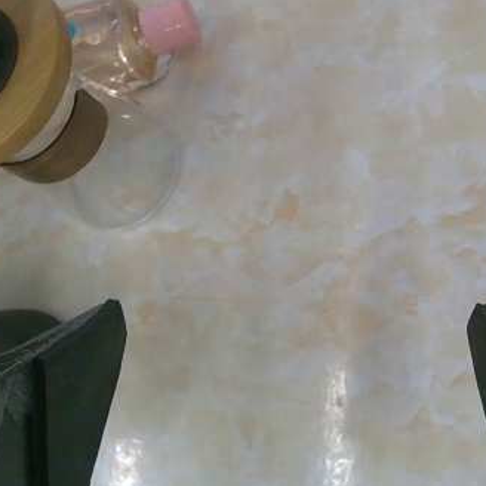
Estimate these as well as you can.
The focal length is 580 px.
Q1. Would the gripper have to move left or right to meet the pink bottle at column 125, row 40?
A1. left

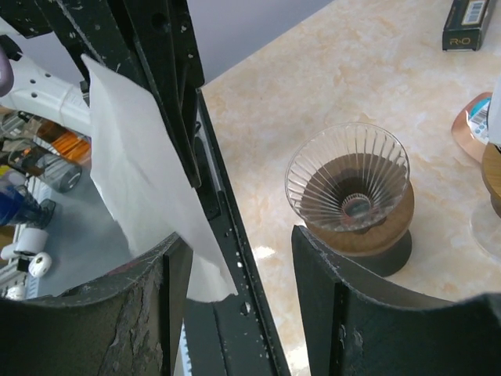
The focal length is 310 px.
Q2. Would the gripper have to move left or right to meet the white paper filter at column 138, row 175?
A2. left

